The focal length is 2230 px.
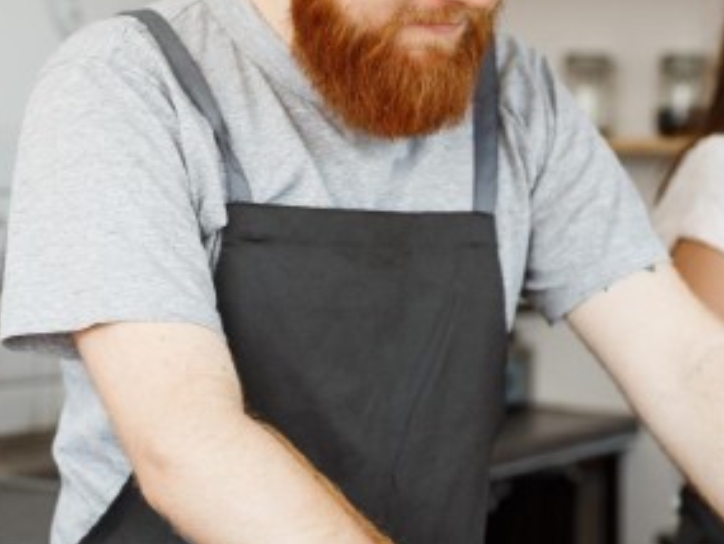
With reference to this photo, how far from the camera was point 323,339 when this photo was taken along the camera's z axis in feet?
6.34

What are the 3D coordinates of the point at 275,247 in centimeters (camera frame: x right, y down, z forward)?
(-7, -2, 190)

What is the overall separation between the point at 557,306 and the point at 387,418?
213mm

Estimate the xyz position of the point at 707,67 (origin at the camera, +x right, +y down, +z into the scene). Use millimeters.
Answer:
(730, -433, 4732)

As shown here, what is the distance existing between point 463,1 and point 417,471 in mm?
425

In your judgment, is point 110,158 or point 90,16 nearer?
point 110,158

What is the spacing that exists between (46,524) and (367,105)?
1401mm

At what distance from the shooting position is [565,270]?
204 centimetres

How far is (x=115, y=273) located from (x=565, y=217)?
53 cm

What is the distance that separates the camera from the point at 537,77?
2.10 meters

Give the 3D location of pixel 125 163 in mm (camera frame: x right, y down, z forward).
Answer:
(-185, -85, 1747)

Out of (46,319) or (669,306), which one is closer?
(46,319)

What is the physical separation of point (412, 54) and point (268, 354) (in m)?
0.29

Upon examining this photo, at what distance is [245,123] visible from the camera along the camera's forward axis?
75.2 inches

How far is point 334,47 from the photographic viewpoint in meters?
1.86

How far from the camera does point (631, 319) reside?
2011 mm

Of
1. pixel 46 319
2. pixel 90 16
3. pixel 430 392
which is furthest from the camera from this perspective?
pixel 90 16

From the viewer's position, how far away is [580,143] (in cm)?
209

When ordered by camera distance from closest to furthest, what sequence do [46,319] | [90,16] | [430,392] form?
[46,319]
[430,392]
[90,16]

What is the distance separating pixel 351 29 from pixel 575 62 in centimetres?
305

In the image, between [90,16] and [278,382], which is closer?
[278,382]

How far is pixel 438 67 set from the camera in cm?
185

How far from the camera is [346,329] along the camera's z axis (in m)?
1.94
